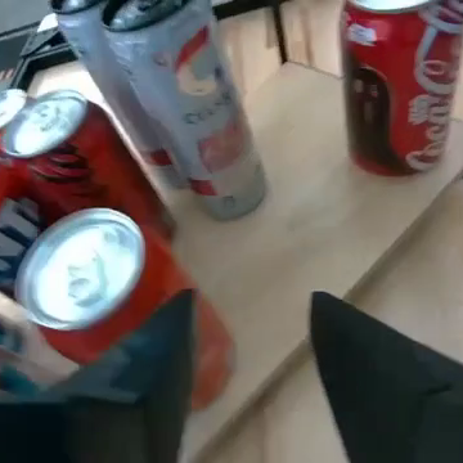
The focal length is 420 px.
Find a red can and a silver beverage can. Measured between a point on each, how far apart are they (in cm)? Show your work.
Red can: at (401, 36), depth ≈ 20.3 cm
Silver beverage can: at (162, 31), depth ≈ 19.4 cm
Gap across the image ≈ 11.6 cm
Depth gap = 20.3 - 19.4 = 0.9 cm
Total distance = √(gap across the image² + depth gap²) = √(11.6² + 0.9²) = 11.6 cm
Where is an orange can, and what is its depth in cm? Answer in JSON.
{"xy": [102, 274], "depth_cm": 16.1}
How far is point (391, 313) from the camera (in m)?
0.284
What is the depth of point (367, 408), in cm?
7.4
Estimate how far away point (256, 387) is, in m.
0.241
